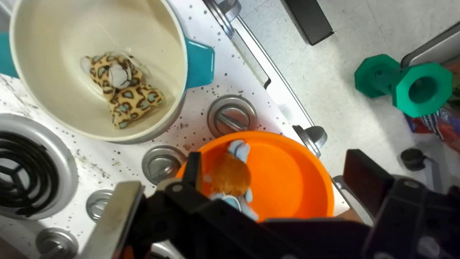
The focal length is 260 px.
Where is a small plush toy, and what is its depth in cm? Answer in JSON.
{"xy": [131, 96], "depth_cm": 22.9}
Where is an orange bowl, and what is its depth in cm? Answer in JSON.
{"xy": [291, 184], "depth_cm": 29.1}
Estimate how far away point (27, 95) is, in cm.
27.5
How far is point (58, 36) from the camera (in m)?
0.22
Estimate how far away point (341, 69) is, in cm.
84.4
